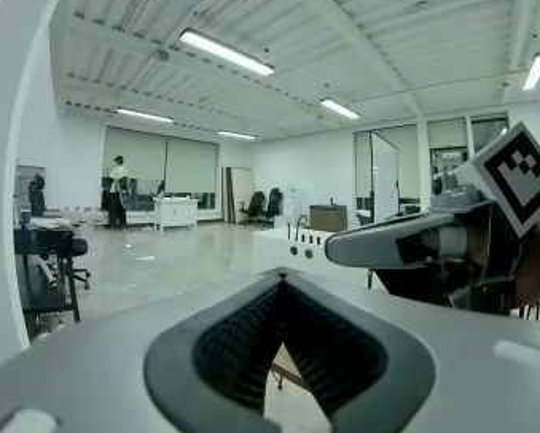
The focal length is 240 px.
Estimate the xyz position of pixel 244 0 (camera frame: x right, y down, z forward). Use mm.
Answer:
(-261, -1964, 1647)

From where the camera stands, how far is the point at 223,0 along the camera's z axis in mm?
1638

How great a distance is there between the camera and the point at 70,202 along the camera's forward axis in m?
4.541

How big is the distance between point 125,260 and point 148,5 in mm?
3306

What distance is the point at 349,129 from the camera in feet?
14.833

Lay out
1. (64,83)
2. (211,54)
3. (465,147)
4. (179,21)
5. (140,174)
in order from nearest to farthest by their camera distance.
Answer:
(179,21)
(211,54)
(64,83)
(465,147)
(140,174)

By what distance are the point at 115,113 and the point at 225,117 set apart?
2359 millimetres

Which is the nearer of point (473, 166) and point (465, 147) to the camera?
point (473, 166)

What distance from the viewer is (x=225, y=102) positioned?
4.292 m

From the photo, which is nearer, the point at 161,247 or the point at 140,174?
the point at 161,247

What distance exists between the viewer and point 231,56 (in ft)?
6.803

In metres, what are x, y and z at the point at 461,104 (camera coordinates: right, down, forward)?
(3.750, -1.992, 3.543)

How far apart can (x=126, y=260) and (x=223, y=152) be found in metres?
3.002

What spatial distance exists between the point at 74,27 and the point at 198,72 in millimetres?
1620

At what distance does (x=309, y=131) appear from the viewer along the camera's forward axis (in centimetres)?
492.1

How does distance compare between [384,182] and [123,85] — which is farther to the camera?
[123,85]

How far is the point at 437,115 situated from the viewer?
3961 millimetres

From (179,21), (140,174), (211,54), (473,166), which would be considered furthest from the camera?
(140,174)

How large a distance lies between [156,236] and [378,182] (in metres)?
4.452

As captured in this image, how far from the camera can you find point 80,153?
4348 mm

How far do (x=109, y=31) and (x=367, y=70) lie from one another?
3446 mm

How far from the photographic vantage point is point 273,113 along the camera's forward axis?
4735 mm

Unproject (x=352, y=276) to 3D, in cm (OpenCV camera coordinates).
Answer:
(78.9, 59.8, 229.9)
